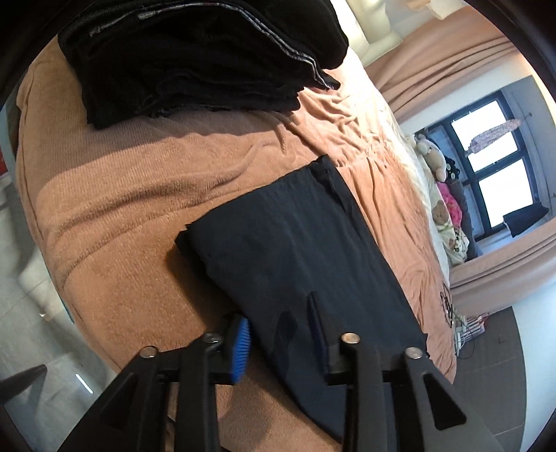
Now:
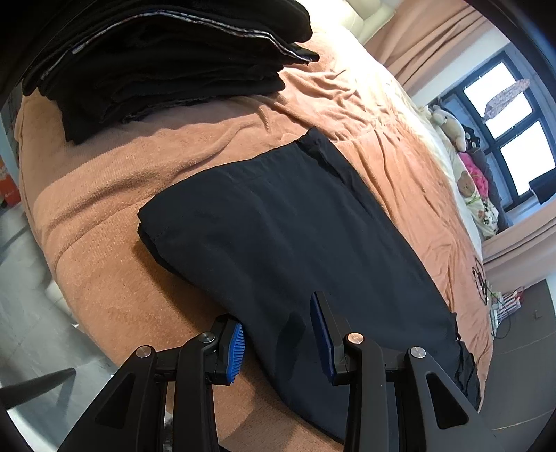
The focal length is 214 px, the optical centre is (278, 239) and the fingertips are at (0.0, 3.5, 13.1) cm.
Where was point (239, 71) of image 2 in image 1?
[270, 87]
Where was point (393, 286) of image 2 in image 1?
[379, 307]
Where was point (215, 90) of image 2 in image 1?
[243, 102]
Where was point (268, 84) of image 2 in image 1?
[285, 102]
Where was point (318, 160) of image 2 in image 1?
[326, 187]
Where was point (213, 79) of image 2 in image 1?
[247, 92]
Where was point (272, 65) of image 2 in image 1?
[296, 86]
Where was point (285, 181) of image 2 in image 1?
[301, 206]
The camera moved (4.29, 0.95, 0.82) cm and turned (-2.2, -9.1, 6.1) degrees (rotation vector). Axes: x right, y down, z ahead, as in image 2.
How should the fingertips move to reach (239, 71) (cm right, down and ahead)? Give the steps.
In image 1: (270, 87)
Lens distortion: too large to triangulate
Estimated depth ≈ 16.2 cm
Right of the camera ≈ -3.9 cm
Down from the camera ≈ -16.8 cm
From the fingertips = (right, down, depth) - fingertips = (-3.9, -16.8, 16.2) - (0.0, 3.5, 13.1) = (-3.9, -20.3, 3.1) cm
Between the fingers? no
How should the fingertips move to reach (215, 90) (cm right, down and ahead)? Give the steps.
In image 1: (243, 102)
Lens distortion: too large to triangulate
Estimated depth ≈ 17.0 cm
Right of the camera ≈ -6.4 cm
Down from the camera ≈ -15.0 cm
From the fingertips = (right, down, depth) - fingertips = (-6.4, -15.0, 17.0) - (0.0, 3.5, 13.1) = (-6.4, -18.5, 3.9) cm
Between the fingers? no
